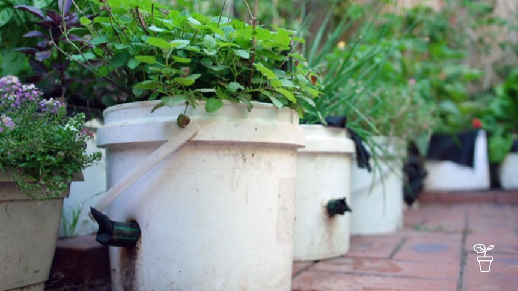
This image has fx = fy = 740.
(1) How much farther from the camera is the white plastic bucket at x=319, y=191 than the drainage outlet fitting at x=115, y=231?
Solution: About 32.1 cm
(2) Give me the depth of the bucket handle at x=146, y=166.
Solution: About 98.9 cm
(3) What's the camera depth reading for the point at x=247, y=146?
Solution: About 101.6 cm
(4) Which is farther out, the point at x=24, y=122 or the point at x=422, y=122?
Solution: The point at x=422, y=122
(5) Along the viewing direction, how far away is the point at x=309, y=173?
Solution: About 130.8 cm
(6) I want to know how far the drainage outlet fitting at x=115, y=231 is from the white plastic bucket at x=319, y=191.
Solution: About 44.1 cm
